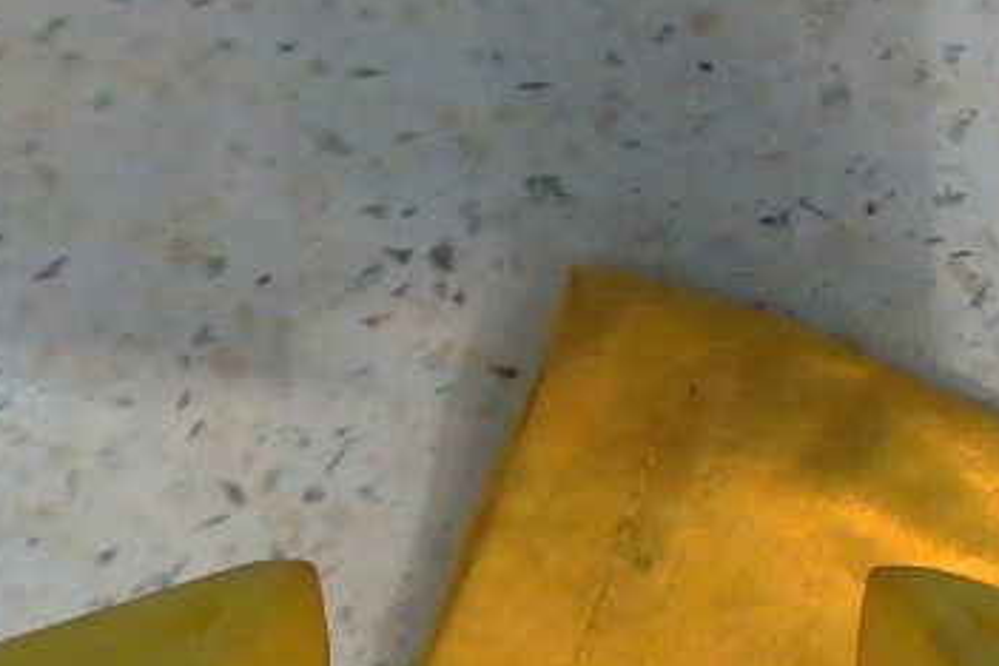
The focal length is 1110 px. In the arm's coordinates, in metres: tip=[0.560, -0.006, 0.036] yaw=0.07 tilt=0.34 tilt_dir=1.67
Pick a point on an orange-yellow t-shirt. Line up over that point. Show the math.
Orange-yellow t-shirt: at (798, 619)
Where the gripper would land: (590, 529)
Gap right in the image ≈ 0.021 m
Gap up in the image ≈ -0.010 m
Image right, in the arm's axes = (cos(yaw), sin(yaw)) = (cos(0.07), sin(0.07)) = (0.998, 0.070)
Image up, in the arm's axes = (-sin(yaw), cos(yaw)) = (-0.070, 0.998)
Move = gap right * image right + gap up * image up = 0.021 * (0.998, 0.070) + (-0.010) * (-0.070, 0.998) = (0.022, -0.009) m
Target = tip + move = (0.560, -0.006) + (0.022, -0.009) = (0.582, -0.015) m
Distance to move = sqrt(0.022^2 + (-0.009)^2) = 0.024 m
Already lined up (within 0.02 m)? 0.024 >= 0.02, so no
